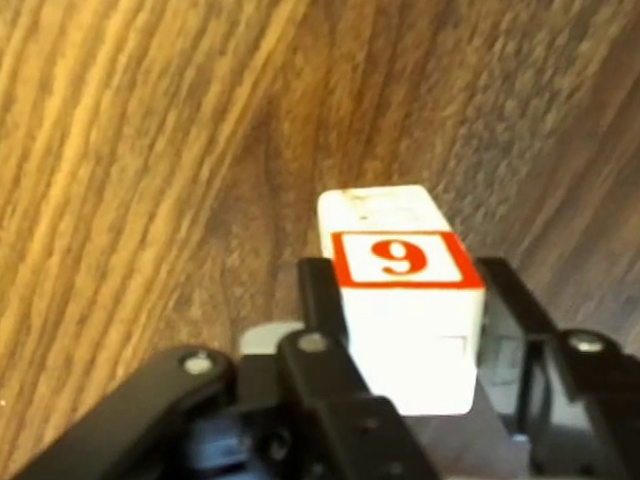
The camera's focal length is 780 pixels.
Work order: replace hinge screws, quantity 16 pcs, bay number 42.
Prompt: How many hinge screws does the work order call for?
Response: 16 pcs

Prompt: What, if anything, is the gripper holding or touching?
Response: It is holding a white block with a red-bordered number on it between its black fingers.

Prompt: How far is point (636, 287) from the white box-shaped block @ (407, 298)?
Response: 0.106 m

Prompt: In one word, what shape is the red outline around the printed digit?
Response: Square

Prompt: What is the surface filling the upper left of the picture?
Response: A wood-grain surface

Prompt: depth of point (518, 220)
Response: 0.220 m

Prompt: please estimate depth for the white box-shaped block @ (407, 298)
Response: 0.156 m

